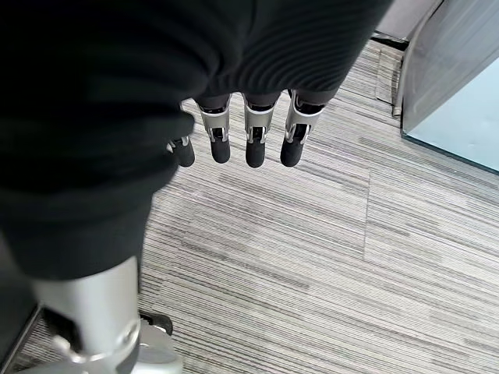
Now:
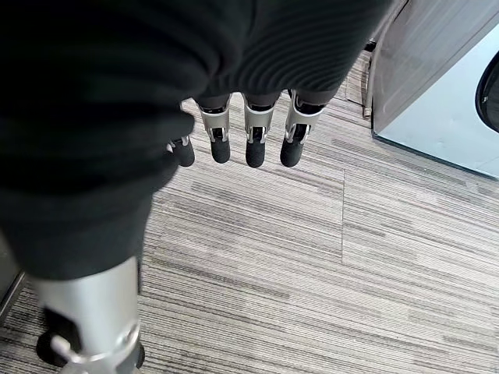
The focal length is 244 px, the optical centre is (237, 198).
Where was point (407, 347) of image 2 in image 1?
[426, 346]
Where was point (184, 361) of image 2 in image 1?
[207, 338]
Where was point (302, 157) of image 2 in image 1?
[326, 154]
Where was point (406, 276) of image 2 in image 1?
[429, 277]
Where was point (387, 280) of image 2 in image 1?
[408, 279]
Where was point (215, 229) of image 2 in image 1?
[240, 219]
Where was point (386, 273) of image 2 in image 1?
[408, 272]
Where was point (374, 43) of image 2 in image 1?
[407, 42]
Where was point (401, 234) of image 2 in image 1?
[427, 235]
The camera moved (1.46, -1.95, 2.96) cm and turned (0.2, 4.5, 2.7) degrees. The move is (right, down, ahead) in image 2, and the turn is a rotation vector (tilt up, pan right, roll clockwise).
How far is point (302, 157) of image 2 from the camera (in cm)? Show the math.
Same point in image 1: (326, 154)
Lens distortion: small
Without the rotation = (326, 154) rotated by (-0.2, -4.5, -2.7) degrees = (303, 152)
Shift in y = 152 - 157 = -5 px, too small to triangulate
Estimated depth ~ 74.3 cm
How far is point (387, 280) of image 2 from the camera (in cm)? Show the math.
Same point in image 1: (408, 279)
Lens distortion: small
Without the rotation = (408, 279) rotated by (-0.2, -4.5, -2.7) degrees = (384, 269)
Shift in y = 269 - 280 = -11 px
Pixels from centre = 269 - 198 = 71 px
Depth = (focal length * move down - pixels from centre * move ahead) / shift = (244 * (-1.95) - 71 * 2.96) / (-11) = (-475.8 - 210.16) / (-11) = -685.96 / (-11) = 62.4 cm
